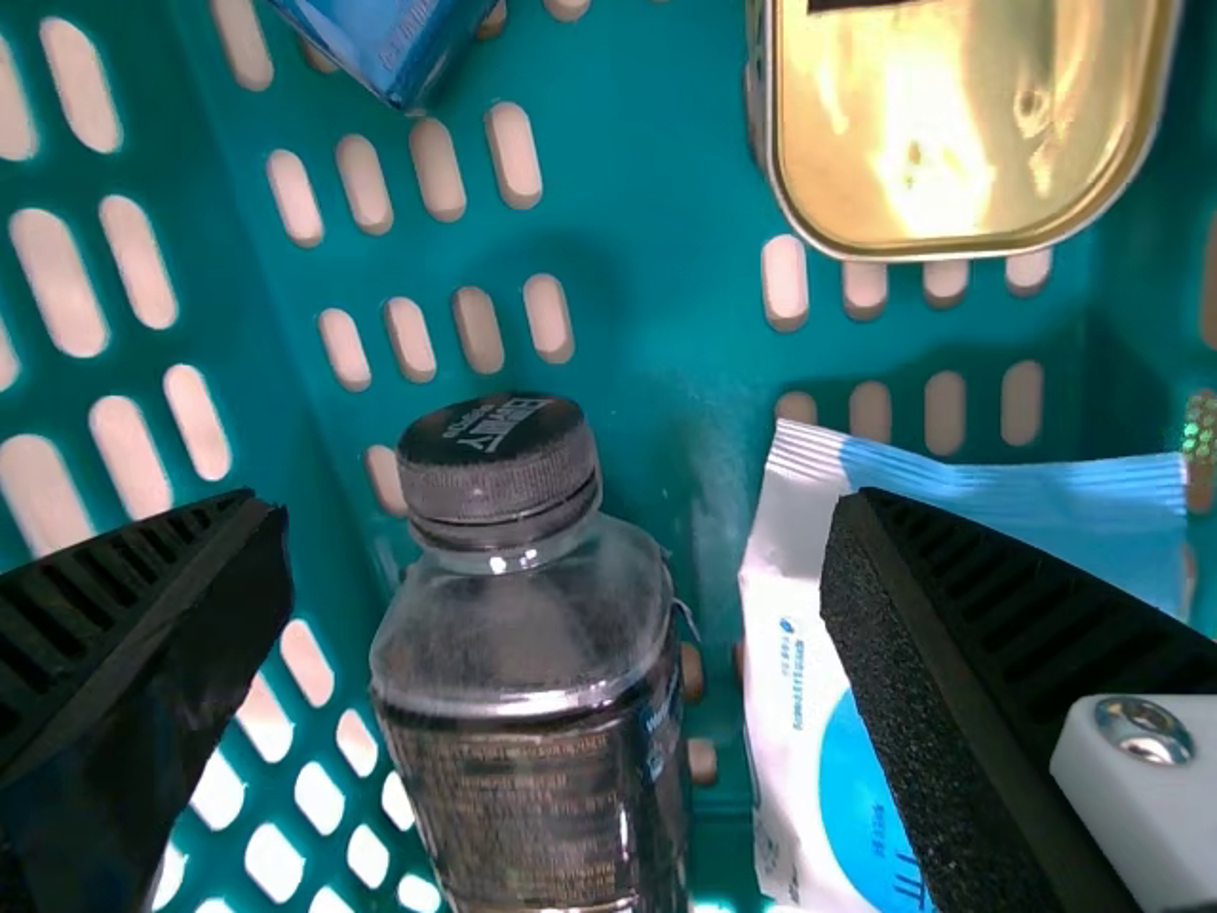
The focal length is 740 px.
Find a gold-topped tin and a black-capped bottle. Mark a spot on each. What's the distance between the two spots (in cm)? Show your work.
Gold-topped tin: at (970, 124), depth ~ 10.9 cm
Black-capped bottle: at (523, 649), depth ~ 14.4 cm
Difference in the image plane ~ 11.2 cm
Depth difference = 14.4 - 10.9 = 3.5 cm
Distance = sqrt(difference in the image plane**2 + depth difference**2) = sqrt(11.2**2 + 3.5**2) = 11.7 cm
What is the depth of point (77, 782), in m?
0.065
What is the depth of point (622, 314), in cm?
17.7
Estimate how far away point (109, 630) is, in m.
0.081
